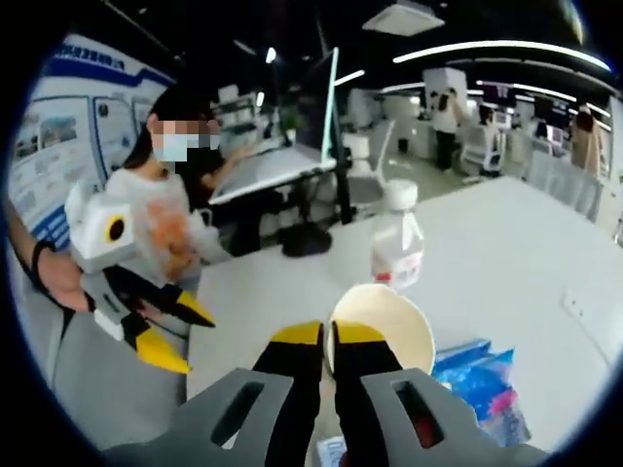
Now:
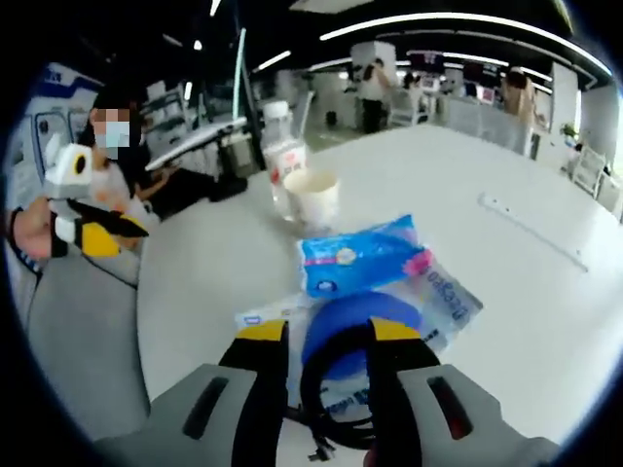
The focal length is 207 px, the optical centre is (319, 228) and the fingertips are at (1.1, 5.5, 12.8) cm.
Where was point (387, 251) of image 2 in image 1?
[480, 387]
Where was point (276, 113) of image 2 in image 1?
[402, 204]
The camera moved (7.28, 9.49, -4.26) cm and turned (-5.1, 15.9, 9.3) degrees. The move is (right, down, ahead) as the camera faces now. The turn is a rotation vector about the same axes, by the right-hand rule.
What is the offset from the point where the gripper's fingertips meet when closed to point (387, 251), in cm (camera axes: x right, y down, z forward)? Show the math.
In image 1: (480, 387)
Lens distortion: too large to triangulate
Depth ≈ 20.4 cm
Right of the camera ≈ 7.0 cm
Down from the camera ≈ 2.4 cm
From the fingertips = (right, down, depth) - fingertips = (7.0, 2.4, 20.4) - (1.1, 5.5, 12.8) = (5.9, -3.1, 7.6) cm
Between the fingers? no
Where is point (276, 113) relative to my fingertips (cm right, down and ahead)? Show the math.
In image 1: (402, 204)
Lens distortion: too large to triangulate
Depth ≈ 22.3 cm
Right of the camera ≈ -5.3 cm
Down from the camera ≈ -14.2 cm
From the fingertips = (right, down, depth) - fingertips = (-5.3, -14.2, 22.3) - (1.1, 5.5, 12.8) = (-6.4, -19.7, 9.5) cm
Between the fingers? no
